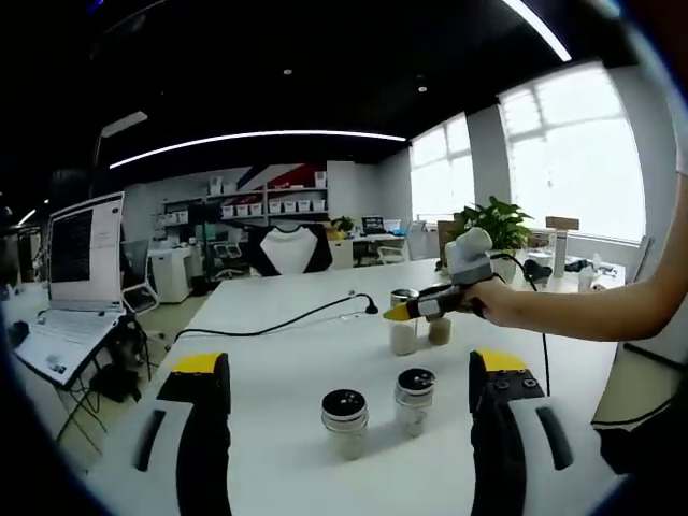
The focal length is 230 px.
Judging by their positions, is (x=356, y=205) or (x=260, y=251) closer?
(x=260, y=251)

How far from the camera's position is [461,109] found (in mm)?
2518

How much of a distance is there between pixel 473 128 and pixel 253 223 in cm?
466.9

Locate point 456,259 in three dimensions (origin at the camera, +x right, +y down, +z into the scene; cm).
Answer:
(15.2, 0.6, 30.0)

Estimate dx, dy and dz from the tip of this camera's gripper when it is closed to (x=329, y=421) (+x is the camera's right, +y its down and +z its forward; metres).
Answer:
(-0.018, 0.107, 0.047)

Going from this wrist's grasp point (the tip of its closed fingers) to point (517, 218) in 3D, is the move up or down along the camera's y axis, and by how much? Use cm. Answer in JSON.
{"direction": "up", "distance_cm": 21.2}

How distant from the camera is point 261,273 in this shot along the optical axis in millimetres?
1129

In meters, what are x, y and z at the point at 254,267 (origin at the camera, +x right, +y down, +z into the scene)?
(-0.512, 0.061, 1.121)

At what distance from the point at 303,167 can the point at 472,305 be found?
5449 millimetres

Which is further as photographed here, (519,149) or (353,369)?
(519,149)

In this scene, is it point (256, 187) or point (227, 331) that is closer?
point (227, 331)

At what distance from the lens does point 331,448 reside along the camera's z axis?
0.642 feet

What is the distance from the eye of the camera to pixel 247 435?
199 millimetres

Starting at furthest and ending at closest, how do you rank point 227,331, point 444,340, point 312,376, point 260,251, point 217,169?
point 217,169 > point 260,251 > point 227,331 > point 444,340 > point 312,376

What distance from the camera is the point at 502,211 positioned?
825 mm

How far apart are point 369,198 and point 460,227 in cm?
462.5

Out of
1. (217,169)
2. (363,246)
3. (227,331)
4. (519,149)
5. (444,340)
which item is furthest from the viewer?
(217,169)

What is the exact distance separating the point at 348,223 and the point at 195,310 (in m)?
2.504

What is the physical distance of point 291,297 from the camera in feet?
2.541

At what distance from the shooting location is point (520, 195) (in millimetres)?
2012

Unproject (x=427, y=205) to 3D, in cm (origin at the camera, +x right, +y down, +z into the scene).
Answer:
(140.4, -91.4, 390.8)

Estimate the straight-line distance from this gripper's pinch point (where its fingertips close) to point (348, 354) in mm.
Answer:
329

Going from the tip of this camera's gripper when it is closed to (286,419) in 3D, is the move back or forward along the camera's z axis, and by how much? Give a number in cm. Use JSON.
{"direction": "forward", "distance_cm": 11.8}

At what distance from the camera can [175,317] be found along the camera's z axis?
2.067 meters

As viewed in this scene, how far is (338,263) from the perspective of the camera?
3006 mm

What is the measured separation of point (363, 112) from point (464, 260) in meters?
3.910

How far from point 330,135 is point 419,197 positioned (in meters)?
2.399
